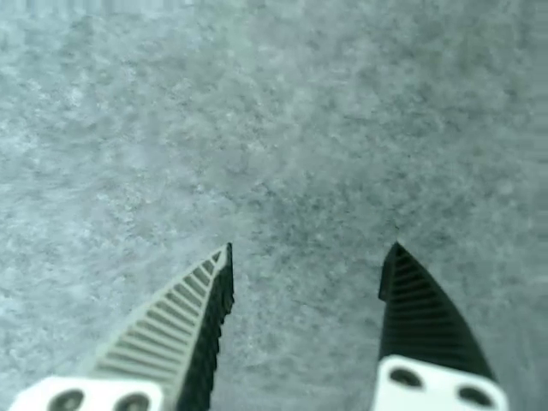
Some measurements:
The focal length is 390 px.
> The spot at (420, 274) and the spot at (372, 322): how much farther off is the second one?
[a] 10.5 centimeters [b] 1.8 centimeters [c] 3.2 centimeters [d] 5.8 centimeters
d
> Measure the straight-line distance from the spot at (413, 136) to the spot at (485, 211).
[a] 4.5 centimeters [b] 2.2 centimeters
a
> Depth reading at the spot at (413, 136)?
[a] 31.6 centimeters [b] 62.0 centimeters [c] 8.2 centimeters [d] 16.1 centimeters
d
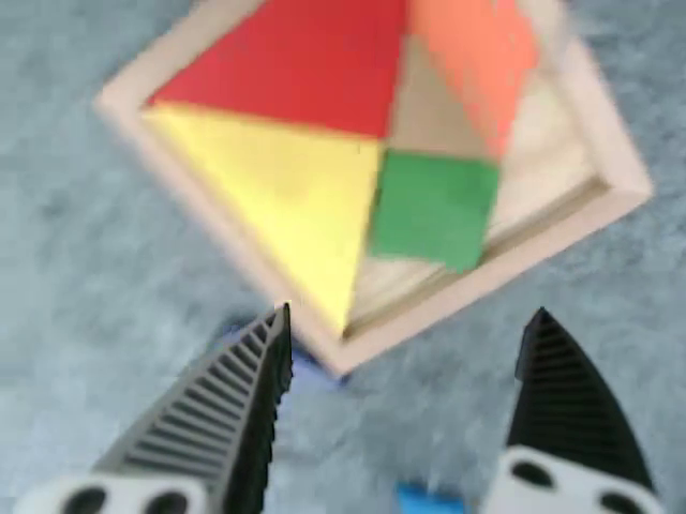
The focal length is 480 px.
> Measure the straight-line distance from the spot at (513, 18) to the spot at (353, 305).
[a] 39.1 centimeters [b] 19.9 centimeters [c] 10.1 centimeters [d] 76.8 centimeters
c
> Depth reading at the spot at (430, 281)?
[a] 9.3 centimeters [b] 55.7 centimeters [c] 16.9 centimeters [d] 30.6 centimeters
c
